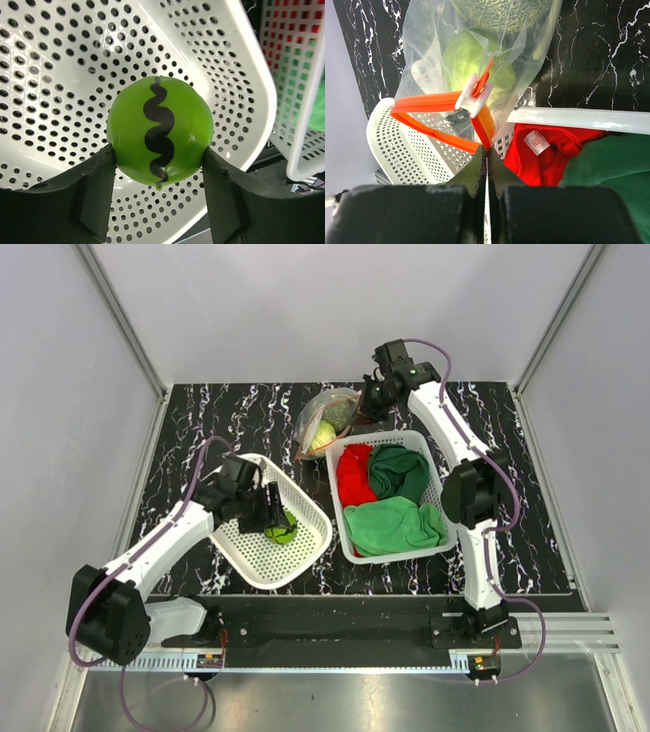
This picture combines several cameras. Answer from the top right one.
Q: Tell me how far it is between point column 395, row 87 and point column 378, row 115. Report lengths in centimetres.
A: 9.5 cm
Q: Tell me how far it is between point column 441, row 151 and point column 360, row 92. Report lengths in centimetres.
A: 41.9 cm
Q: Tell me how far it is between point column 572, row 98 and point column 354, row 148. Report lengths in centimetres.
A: 72.4 cm
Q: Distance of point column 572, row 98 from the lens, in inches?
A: 10.6 in
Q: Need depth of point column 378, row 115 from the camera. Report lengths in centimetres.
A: 41.8 cm
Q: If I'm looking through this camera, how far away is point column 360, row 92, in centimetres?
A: 59.3 cm
